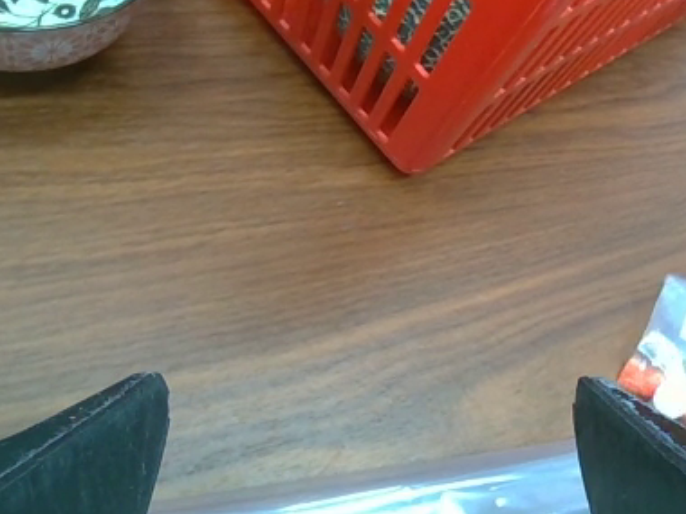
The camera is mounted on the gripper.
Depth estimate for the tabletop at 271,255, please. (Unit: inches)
11.7 inches
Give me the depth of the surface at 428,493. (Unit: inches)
10.4 inches
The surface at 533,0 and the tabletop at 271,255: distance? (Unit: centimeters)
14.2 centimeters
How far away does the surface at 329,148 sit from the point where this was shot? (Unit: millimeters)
332 millimeters
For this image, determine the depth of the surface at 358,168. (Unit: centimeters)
33.2 centimeters
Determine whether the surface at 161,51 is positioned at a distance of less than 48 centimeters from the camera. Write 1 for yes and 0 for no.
1
